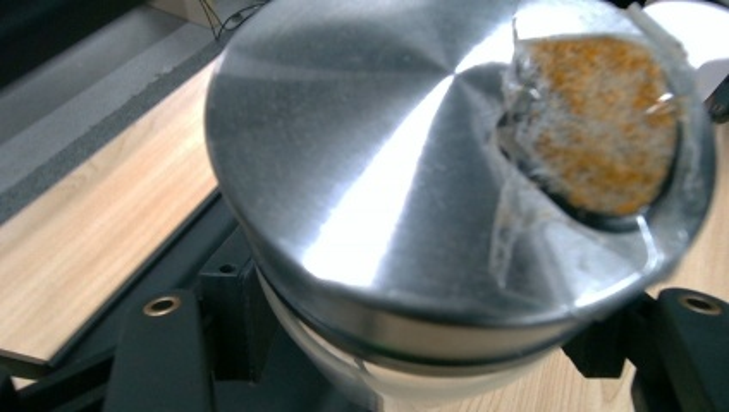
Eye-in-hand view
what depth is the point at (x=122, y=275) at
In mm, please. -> 251
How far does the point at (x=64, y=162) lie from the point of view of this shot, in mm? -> 1332
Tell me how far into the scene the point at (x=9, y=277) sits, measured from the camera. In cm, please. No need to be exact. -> 25
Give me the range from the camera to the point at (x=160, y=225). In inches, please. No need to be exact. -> 11
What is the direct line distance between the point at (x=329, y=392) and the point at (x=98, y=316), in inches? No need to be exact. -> 6
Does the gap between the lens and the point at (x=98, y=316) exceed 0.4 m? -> No
